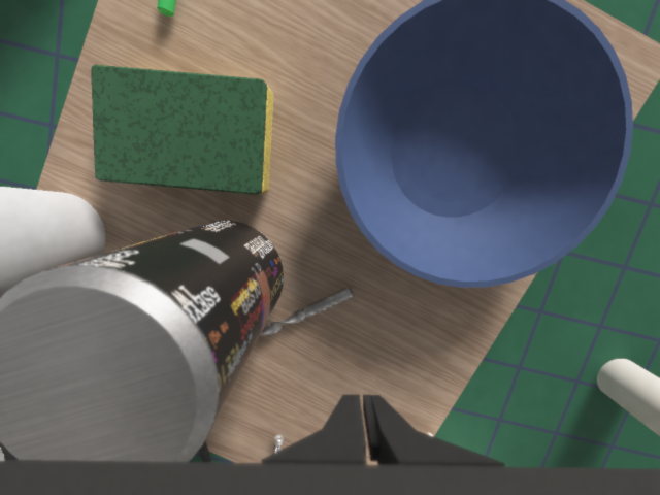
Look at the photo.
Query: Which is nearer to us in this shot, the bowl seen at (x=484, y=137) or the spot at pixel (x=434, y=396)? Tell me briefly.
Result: It looks like the bowl seen at (x=484, y=137) is nearer.
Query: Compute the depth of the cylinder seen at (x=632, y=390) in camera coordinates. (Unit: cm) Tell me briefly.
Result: About 19.1 centimeters from the camera.
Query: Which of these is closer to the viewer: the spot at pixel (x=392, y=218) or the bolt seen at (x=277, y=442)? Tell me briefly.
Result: Looks like the spot at pixel (x=392, y=218).
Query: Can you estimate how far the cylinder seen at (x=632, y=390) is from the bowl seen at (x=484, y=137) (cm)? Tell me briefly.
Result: About 16.4 centimeters apart.
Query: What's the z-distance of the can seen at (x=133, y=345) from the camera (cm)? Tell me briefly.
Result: It's about 8.6 centimeters away.
